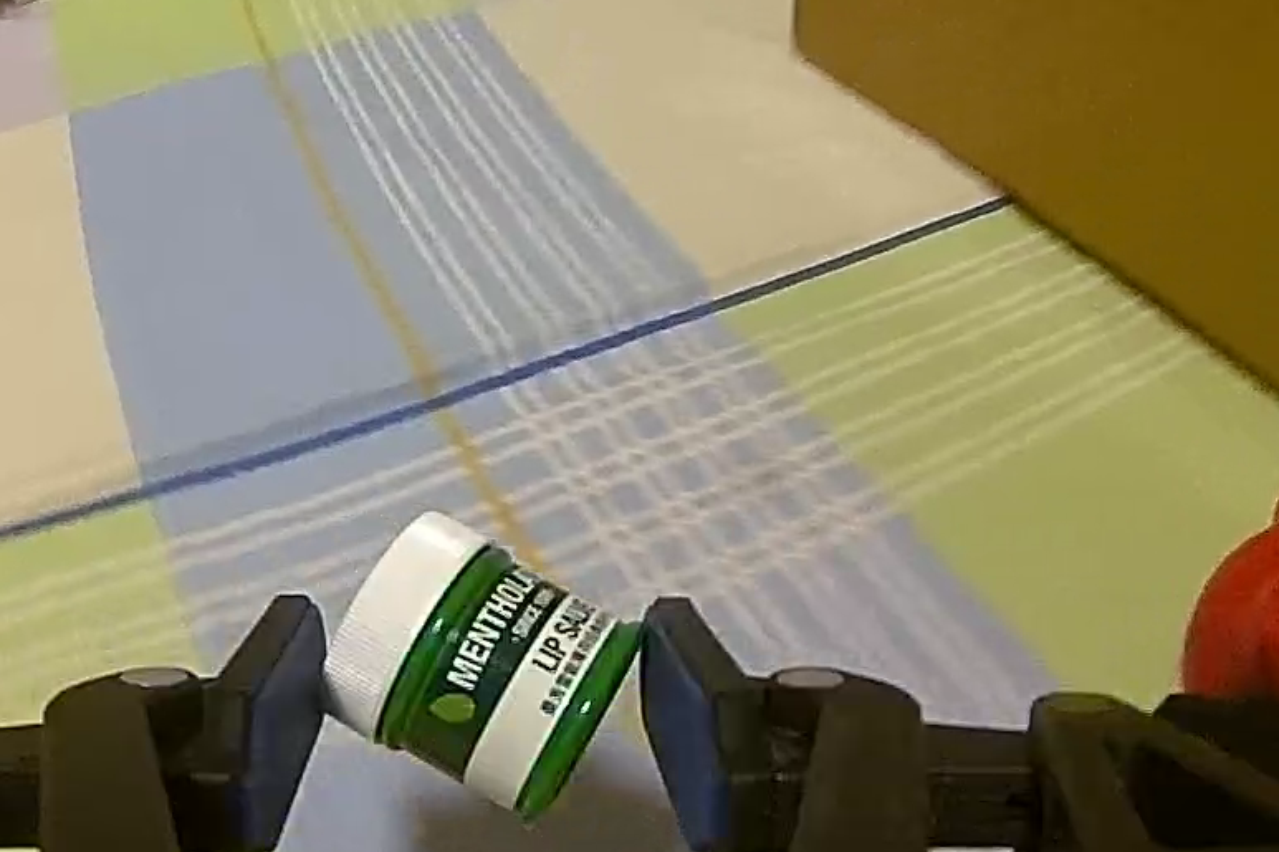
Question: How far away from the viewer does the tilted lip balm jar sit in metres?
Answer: Close to 0.133 m.

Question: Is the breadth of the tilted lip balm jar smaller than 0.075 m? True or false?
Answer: True.

